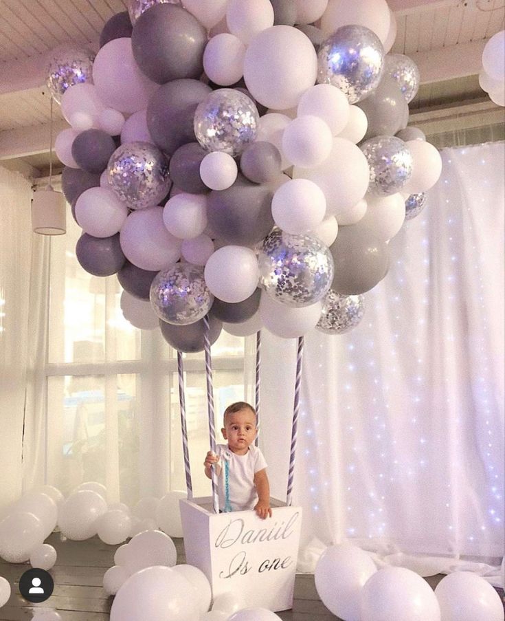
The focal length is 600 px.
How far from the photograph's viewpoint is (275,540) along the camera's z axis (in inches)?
87.7

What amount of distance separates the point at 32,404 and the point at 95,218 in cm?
226

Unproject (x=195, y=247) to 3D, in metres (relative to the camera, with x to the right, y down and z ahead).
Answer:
(-0.19, -0.21, 2.03)

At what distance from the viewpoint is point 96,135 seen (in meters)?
2.11

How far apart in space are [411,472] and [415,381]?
0.46 metres

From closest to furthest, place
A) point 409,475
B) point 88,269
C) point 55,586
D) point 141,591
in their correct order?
point 141,591 → point 88,269 → point 55,586 → point 409,475

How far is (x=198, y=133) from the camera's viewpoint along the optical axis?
1829mm

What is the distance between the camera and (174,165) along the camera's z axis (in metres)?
1.92

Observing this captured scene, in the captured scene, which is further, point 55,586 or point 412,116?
point 412,116

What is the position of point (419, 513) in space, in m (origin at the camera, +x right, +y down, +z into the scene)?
(0.84, 1.02, 3.05)

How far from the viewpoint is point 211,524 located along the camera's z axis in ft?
6.90

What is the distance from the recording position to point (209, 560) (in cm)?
210

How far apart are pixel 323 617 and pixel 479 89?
266 centimetres

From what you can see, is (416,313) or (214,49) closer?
(214,49)

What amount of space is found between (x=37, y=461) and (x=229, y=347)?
145 cm

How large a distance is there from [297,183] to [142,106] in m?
0.73

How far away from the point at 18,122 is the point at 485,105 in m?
2.60

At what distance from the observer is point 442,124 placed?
3.26 meters

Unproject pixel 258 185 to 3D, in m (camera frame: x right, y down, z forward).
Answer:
(0.02, -0.39, 1.87)

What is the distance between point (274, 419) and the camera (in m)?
3.25

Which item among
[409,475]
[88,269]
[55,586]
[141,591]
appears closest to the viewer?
[141,591]

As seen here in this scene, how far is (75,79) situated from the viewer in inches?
87.8
